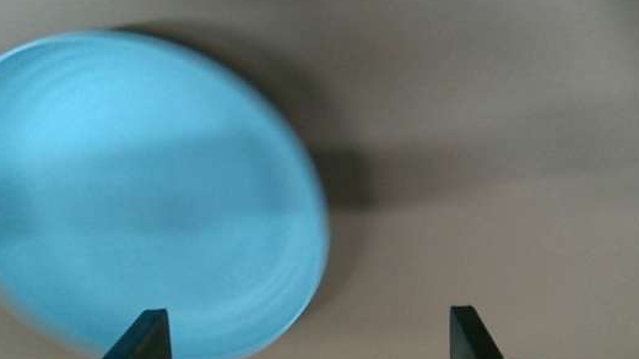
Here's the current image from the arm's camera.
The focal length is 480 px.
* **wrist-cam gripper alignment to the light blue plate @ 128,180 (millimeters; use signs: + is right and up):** [-108, +25]
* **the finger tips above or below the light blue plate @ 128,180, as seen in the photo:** below
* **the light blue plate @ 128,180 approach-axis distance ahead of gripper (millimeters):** 104
